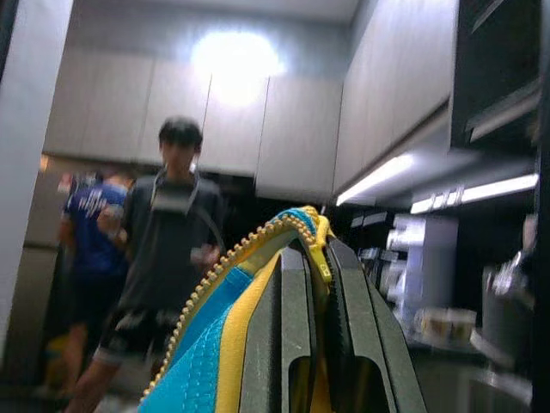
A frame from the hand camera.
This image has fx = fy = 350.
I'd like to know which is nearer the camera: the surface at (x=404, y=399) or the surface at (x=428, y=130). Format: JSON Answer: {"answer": "surface at (x=404, y=399)"}
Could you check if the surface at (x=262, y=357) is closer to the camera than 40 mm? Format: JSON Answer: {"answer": false}
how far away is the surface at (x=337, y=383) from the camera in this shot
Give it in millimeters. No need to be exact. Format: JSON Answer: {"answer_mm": 71}
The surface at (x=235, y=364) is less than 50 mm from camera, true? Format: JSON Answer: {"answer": false}
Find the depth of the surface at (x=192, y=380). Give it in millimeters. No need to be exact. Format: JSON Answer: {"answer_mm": 76}
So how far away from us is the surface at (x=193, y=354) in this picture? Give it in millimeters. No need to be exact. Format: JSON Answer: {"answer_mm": 81}
